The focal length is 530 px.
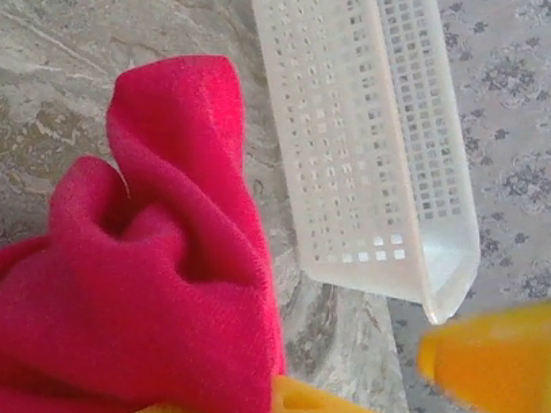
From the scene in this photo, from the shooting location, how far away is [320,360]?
431 millimetres

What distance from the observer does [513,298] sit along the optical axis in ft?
1.991

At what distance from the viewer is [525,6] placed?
55.0 centimetres

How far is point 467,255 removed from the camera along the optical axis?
1.732 ft

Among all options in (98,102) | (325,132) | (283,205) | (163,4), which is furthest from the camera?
(283,205)

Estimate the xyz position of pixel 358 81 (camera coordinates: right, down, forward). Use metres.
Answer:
(0.053, -0.081, 0.350)

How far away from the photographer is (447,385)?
0.163 meters

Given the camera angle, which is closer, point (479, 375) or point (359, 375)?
point (479, 375)

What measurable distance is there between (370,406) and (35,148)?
1.348 ft

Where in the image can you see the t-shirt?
[159, 274]

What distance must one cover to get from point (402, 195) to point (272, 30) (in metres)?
0.164

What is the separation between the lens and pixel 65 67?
0.793 feet

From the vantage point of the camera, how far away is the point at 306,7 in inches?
14.66

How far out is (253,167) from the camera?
0.383 m

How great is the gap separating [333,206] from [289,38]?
0.127 meters

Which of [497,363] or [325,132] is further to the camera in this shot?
[325,132]

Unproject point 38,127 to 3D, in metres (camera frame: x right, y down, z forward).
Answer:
(-0.102, -0.034, 0.223)

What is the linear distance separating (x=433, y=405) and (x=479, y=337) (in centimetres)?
56.5
